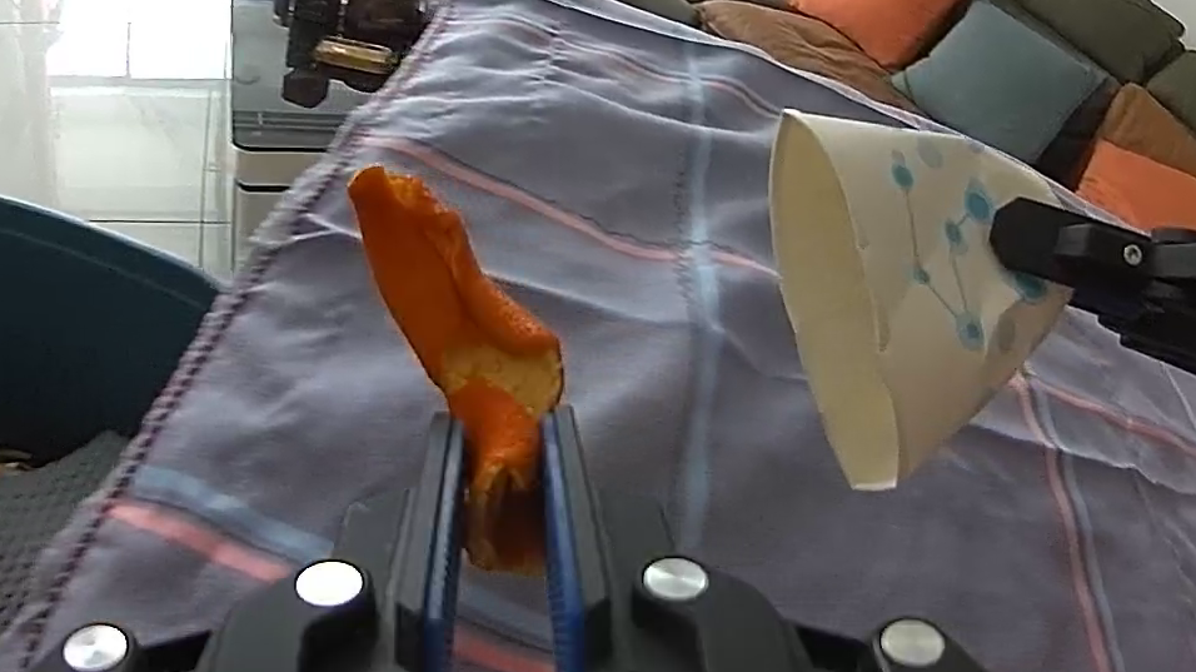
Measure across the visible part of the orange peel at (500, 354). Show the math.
Actual size: about 2.3 cm
Edge pixels: (429, 380), (555, 336)
Size in pixels = sqrt((555 - 429)^2 + (380 - 336)^2) = 133 px
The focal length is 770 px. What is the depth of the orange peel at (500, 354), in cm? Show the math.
Distance = focal length * actual size / size in pixels = 770 * 2.3 / 133 = 13.3 cm
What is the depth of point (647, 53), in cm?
39.4
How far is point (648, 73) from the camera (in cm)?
37.3
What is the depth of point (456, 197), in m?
0.252
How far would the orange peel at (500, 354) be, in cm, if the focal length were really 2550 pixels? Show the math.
Distance = focal length * actual size / size in pixels = 2550 * 2.3 / 133 = 44.1 cm
